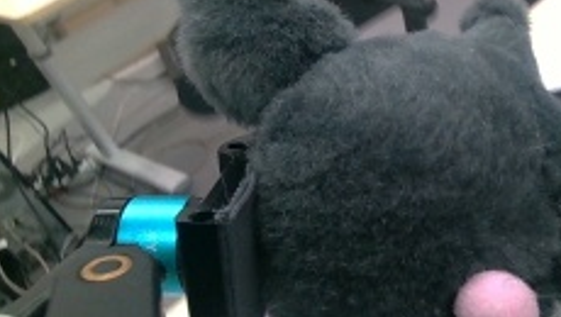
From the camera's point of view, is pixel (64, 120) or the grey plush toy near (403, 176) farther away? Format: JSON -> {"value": "pixel (64, 120)"}
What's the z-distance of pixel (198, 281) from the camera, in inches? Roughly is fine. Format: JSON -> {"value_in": 3}
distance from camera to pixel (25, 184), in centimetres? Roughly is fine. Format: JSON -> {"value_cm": 150}
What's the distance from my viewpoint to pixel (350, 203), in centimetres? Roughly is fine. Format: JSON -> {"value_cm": 8}
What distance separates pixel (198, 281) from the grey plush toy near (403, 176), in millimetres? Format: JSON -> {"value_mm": 34}
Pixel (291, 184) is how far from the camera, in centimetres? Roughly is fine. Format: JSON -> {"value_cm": 8}
